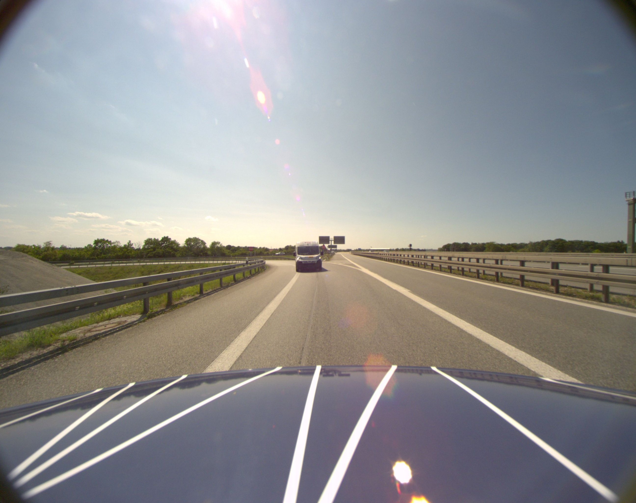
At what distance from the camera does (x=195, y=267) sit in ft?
189

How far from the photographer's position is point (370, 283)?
10.8 meters

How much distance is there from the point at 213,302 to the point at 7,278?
3917cm

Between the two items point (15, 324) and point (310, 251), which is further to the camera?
point (310, 251)

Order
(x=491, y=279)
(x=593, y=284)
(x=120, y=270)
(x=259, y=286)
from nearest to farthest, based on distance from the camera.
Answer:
(x=593, y=284), (x=259, y=286), (x=491, y=279), (x=120, y=270)

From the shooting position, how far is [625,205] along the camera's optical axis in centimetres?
3354

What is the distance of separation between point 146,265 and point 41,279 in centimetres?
3787

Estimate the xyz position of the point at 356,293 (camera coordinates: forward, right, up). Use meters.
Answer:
(8.54, 1.43, -1.49)

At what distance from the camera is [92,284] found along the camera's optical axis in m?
37.2

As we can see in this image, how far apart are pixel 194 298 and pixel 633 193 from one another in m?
57.2

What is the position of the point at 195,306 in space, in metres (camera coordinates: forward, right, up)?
(7.31, -4.05, -1.72)

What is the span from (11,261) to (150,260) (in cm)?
5276

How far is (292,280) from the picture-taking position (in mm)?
12950

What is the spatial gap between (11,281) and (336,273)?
40009 millimetres

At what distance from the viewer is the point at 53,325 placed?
149 inches

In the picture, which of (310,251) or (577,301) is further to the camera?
(310,251)

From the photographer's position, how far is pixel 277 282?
12690 mm

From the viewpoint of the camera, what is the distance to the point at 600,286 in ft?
19.6

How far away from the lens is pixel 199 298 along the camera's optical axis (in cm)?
870

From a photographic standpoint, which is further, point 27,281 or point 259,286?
point 27,281

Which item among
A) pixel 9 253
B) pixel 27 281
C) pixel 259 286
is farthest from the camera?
pixel 9 253

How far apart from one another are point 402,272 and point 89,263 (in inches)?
4008

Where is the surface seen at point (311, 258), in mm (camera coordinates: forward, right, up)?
(17034, -553, -334)
